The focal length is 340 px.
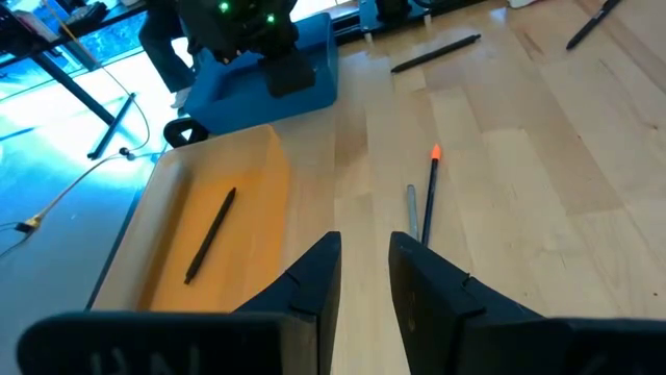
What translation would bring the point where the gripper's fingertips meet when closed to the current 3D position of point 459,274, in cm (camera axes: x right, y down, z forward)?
(1.7, -0.1, -3.5)

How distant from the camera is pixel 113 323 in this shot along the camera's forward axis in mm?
35

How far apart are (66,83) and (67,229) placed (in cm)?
126.6

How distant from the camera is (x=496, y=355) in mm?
46

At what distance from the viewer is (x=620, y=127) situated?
0.36 m

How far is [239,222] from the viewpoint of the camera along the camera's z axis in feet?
1.49

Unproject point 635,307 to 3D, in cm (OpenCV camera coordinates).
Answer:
(23.4, 9.1, 26.1)

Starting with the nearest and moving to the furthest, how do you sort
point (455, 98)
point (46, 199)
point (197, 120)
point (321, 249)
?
point (321, 249) → point (455, 98) → point (197, 120) → point (46, 199)

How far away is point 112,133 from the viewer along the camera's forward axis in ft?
9.50

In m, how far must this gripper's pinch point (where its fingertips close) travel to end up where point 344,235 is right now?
0.28

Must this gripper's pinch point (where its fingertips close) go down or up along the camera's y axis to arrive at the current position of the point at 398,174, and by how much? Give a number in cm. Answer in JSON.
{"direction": "up", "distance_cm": 4.0}

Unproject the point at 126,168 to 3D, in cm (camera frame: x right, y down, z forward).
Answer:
(-151.6, -16.6, 242.0)

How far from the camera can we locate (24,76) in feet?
11.41

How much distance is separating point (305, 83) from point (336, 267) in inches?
14.97

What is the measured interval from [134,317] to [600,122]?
46.6 cm

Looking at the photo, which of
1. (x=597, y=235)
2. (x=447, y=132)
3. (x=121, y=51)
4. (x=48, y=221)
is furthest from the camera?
(x=121, y=51)

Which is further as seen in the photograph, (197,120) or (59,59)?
(59,59)

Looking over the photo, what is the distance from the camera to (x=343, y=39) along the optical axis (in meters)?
0.65

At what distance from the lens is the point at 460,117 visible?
0.44 m

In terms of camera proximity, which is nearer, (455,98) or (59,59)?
(455,98)

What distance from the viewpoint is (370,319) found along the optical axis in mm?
322

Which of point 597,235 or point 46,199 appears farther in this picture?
point 46,199

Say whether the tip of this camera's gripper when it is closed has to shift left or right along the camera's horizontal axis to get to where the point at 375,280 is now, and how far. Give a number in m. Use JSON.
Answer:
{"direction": "right", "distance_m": 0.030}

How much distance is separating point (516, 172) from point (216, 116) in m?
0.46

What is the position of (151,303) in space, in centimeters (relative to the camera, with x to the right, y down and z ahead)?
(-23.0, 14.0, 41.6)

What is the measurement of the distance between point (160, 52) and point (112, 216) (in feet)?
4.51

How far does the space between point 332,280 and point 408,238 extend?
0.102 feet
